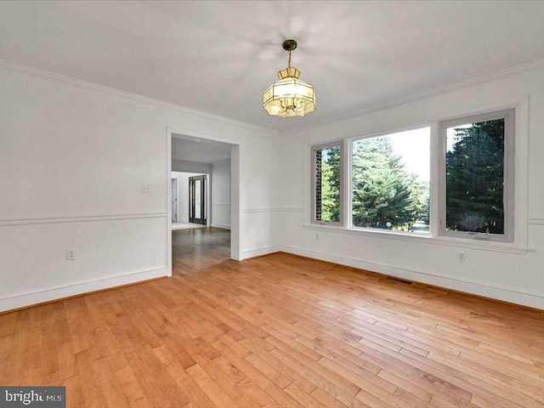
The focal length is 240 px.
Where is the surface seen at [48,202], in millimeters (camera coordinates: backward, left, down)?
(-2910, 2672, -15)

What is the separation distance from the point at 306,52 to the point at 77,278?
381cm

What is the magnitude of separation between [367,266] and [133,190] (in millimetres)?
3884

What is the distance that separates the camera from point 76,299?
2.98 metres

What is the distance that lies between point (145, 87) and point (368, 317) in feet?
12.8

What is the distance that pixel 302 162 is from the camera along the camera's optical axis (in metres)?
5.19

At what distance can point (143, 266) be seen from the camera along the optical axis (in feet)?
11.9

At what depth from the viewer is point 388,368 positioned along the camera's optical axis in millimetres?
1790

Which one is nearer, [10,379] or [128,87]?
[10,379]

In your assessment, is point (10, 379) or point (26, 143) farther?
point (26, 143)

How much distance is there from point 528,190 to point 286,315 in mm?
3063

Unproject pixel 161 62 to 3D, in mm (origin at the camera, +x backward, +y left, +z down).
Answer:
(-2641, 1205, -1538)

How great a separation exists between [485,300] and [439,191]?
4.73ft

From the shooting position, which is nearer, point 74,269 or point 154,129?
point 74,269

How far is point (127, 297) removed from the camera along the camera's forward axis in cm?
304

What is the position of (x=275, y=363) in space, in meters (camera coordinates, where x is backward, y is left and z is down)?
(-1.84, -0.03, 1.20)

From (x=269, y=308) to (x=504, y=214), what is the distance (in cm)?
303

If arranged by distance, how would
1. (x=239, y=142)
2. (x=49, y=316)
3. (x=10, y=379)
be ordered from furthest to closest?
1. (x=239, y=142)
2. (x=49, y=316)
3. (x=10, y=379)

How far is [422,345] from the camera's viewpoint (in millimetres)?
2066

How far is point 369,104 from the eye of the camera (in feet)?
12.8

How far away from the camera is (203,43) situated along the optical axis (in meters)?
2.32

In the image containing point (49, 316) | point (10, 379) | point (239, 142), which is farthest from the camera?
point (239, 142)

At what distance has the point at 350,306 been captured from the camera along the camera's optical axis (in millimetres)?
2803
